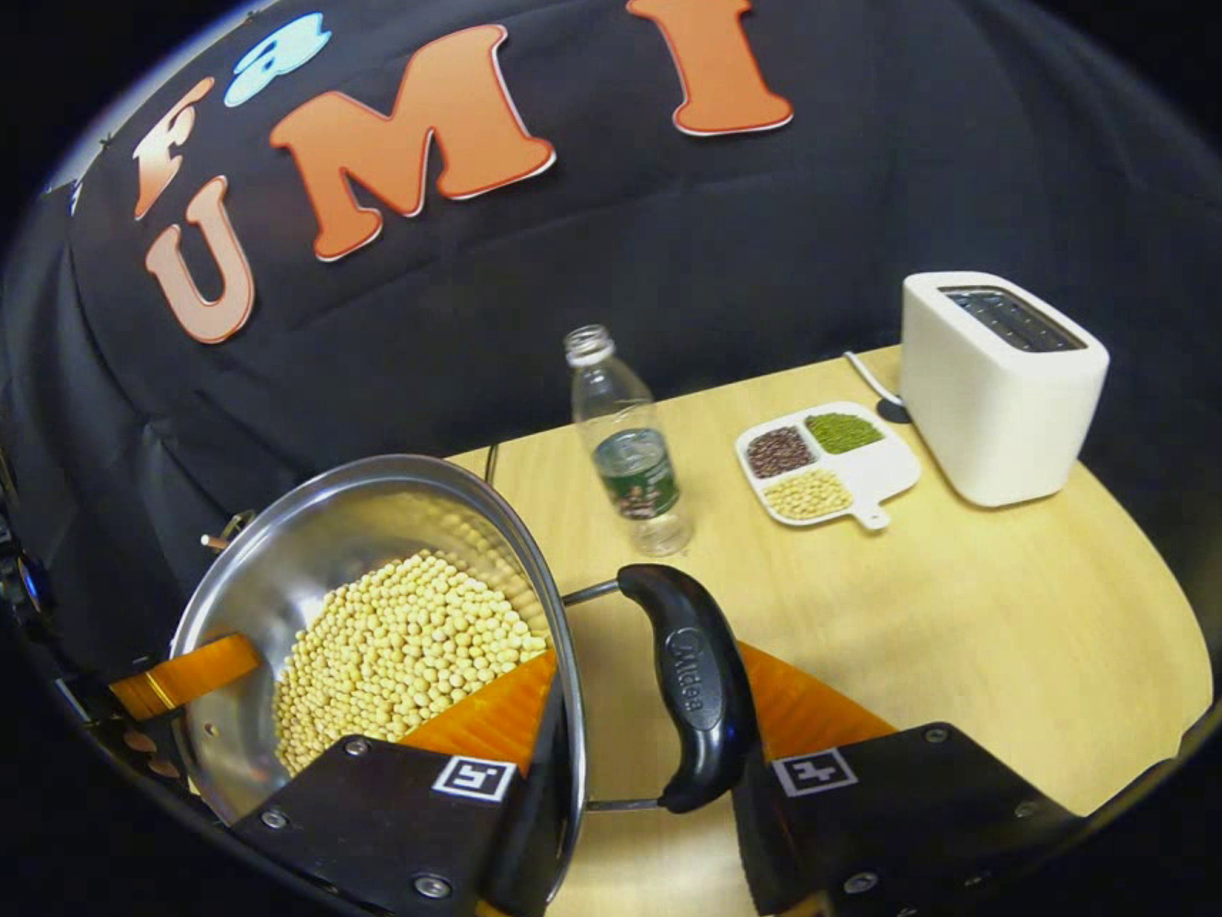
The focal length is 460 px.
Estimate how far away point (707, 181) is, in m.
0.485
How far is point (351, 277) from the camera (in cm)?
50.0
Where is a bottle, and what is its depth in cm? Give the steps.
Pixel: (612, 400)
Opposite edges: (587, 452), (659, 431)
Span in the image = √((659 − 587)² + (452 − 431)²) = 75 px
Physical span ≈ 5.4 cm
Depth = focal length × physical span / span in the image = 460 × 5.4 / 75 = 33.1 cm
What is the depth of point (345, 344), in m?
0.565
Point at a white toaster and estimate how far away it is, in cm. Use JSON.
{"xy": [1005, 367], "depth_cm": 23.5}
